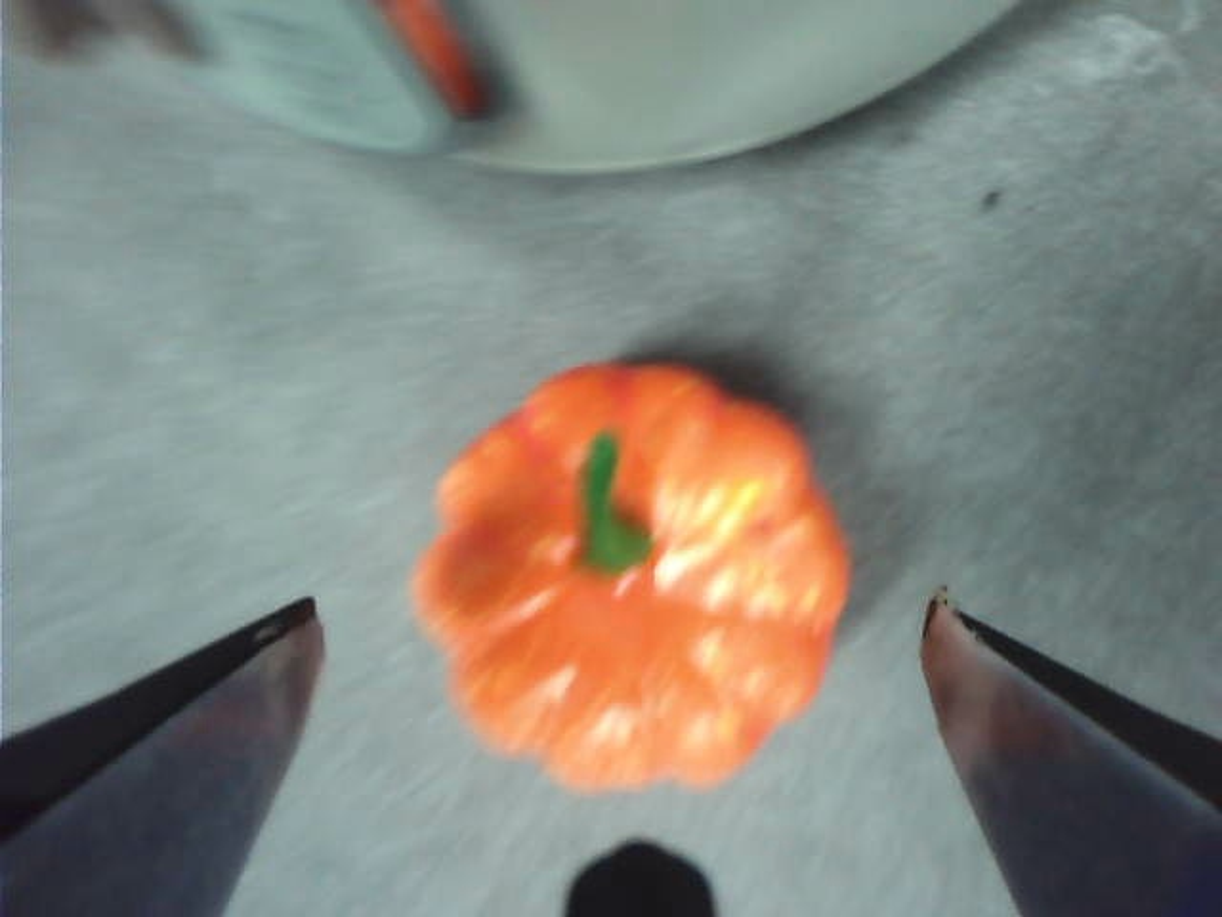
- Camera-to-orange pumpkin at 631,587 range?
- Estimated at 15.1 cm.
- From this photo, how wide is the orange pumpkin at 631,587?
- 7.8 cm or so.
